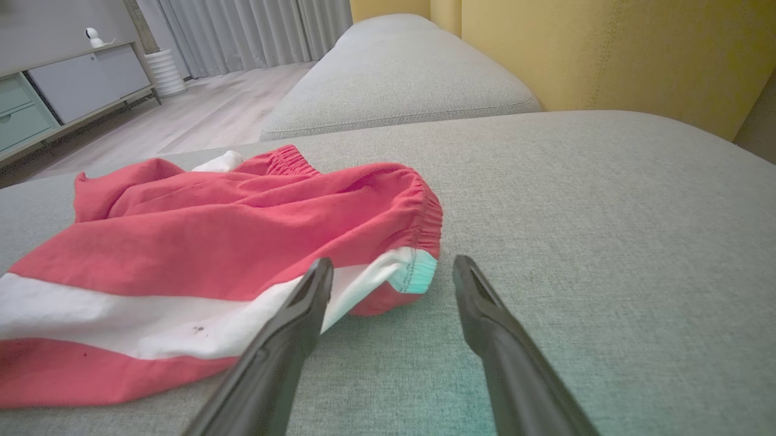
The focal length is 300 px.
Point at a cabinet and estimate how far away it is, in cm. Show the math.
Position in the image: (78, 85)
Edges: (80, 55), (99, 108)
Size in pixels = √((99 - 80)² + (108 - 55)²) = 56 px
Physical size ≈ 33.4 cm
Depth = focal length · physical size / size in pixels = 300 · 33.4 / 56 = 178.9 cm
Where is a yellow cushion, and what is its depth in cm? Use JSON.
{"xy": [606, 49], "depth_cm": 42.5}
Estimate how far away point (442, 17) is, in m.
1.610
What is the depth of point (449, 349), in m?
0.140
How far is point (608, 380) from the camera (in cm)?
12.3
